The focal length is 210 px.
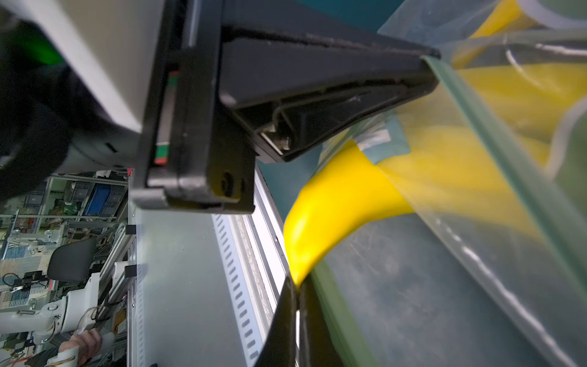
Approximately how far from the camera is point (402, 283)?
0.172 meters

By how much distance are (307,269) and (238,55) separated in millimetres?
81

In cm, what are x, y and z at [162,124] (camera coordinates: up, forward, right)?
(1.6, 6.6, -4.2)

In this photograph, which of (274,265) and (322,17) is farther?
(274,265)

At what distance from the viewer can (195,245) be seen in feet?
1.295

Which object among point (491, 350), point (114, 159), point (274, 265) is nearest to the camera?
point (114, 159)

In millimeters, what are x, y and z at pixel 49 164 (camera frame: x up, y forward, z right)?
(4, 69, -81)

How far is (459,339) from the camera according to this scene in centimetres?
14.4

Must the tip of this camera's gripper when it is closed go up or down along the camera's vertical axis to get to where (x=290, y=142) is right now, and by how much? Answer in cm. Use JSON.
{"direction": "up", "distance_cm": 6.7}

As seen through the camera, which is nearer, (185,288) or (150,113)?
(150,113)

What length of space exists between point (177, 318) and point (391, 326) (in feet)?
1.310

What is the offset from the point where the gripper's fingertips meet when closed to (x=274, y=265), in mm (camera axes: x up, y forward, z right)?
(-55, 167, -23)

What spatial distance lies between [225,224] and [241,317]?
5.12 inches

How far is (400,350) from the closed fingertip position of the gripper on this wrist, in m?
0.136

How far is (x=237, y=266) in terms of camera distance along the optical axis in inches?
12.00

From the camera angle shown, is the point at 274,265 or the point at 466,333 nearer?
the point at 466,333

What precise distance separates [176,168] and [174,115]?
0.017 meters

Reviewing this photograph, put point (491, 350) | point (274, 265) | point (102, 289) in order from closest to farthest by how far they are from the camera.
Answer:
point (491, 350)
point (274, 265)
point (102, 289)

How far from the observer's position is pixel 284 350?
59mm

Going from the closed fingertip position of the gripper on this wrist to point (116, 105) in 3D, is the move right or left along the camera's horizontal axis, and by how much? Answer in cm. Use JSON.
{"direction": "left", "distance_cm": 5.3}

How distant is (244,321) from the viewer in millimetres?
277

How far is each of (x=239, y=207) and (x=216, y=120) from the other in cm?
4.0

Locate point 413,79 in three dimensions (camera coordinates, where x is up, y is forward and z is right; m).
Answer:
(0.033, 0.075, 0.044)

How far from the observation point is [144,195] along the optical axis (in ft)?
0.203

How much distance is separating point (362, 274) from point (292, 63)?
186 mm

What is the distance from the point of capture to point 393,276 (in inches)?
6.93

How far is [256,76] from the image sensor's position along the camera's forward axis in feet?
0.221
